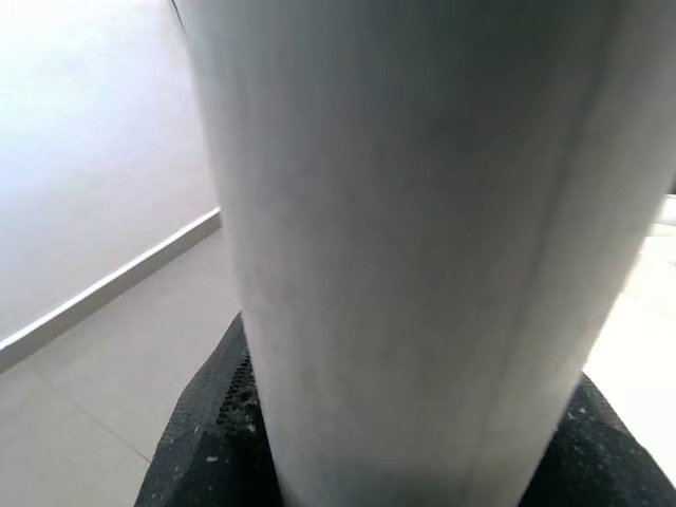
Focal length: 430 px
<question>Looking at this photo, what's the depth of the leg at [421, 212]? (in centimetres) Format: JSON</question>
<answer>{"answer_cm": 4.5}</answer>
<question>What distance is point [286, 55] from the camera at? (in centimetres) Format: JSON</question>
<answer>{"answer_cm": 4.2}</answer>
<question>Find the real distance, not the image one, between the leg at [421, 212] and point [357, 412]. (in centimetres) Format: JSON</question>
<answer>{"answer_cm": 3.2}</answer>
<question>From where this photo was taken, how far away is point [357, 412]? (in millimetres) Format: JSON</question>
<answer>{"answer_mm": 61}</answer>
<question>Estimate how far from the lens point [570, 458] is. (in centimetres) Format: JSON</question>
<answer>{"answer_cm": 6.5}</answer>
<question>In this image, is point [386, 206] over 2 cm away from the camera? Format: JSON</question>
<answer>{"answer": true}</answer>
